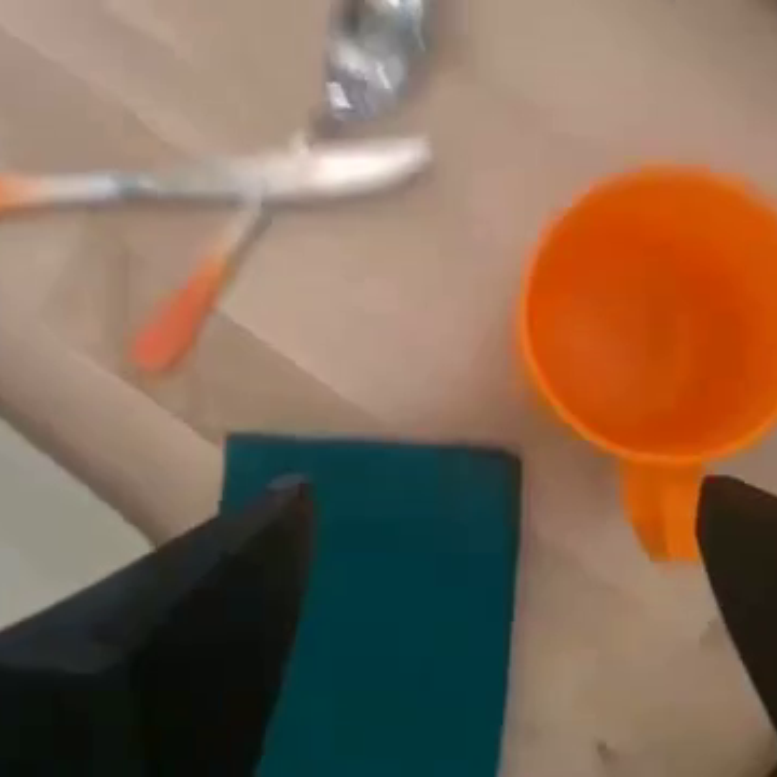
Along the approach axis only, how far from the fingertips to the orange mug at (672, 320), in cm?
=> 18.1
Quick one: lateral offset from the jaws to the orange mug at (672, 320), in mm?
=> 86 to the right
